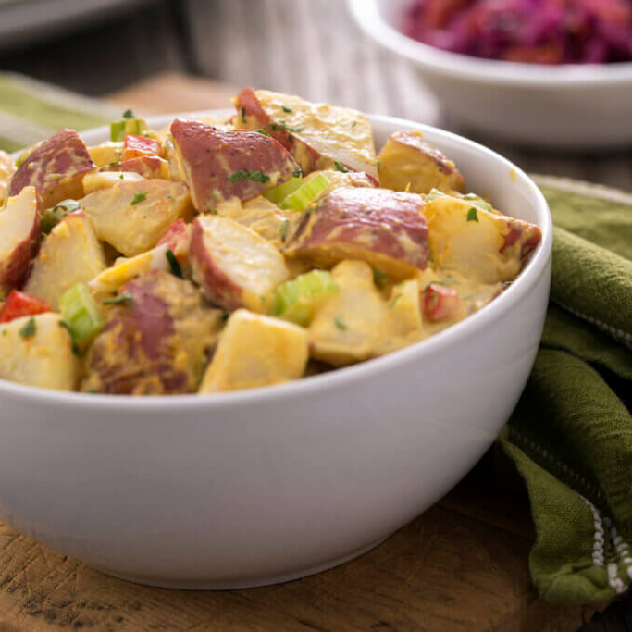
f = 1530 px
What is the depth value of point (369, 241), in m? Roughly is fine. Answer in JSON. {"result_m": 0.36}
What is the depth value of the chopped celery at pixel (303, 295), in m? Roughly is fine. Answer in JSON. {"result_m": 0.35}
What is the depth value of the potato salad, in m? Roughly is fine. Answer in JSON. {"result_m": 0.35}
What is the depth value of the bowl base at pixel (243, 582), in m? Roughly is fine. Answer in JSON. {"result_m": 0.38}
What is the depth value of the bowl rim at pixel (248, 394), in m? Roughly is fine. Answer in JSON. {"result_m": 0.33}
